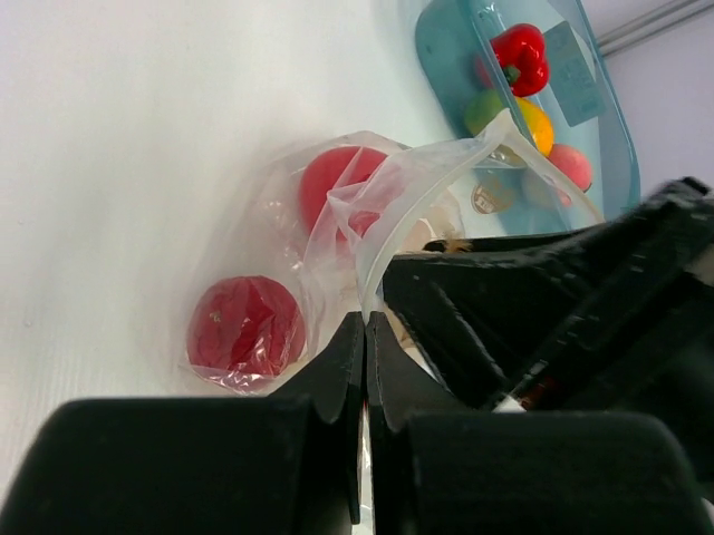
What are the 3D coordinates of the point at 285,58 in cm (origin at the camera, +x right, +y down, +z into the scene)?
(-5.9, -16.0, 33.0)

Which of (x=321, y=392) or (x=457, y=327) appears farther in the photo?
(x=457, y=327)

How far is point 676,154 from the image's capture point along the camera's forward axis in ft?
2.164

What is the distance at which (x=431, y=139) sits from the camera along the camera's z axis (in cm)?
43.0

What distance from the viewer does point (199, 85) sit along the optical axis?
283 millimetres

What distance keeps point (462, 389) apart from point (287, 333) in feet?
0.426

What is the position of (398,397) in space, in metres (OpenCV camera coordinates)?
(0.007, 0.024, 0.080)

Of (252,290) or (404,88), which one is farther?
(404,88)

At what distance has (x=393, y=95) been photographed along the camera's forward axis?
0.403m

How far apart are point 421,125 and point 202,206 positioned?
23.8cm

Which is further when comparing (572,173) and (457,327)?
(572,173)

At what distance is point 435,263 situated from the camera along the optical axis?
0.546 ft

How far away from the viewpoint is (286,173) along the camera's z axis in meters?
0.318

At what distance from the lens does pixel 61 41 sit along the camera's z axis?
23.6 cm

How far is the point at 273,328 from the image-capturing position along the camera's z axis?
0.252 meters

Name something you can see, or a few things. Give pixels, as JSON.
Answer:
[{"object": "bag", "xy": [391, 184]}]

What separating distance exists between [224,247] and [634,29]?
801 millimetres
